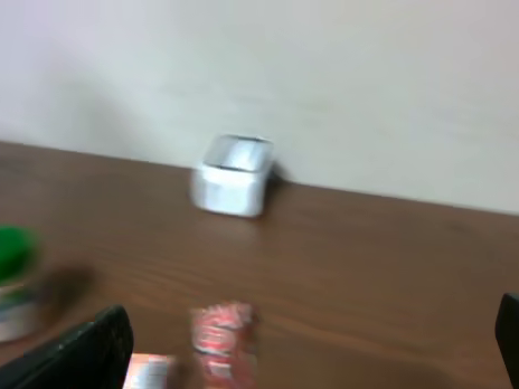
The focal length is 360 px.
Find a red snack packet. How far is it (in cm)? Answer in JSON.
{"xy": [224, 322], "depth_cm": 30.8}
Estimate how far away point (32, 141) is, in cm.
76.4
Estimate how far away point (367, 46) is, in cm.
52.4
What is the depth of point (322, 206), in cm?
56.0
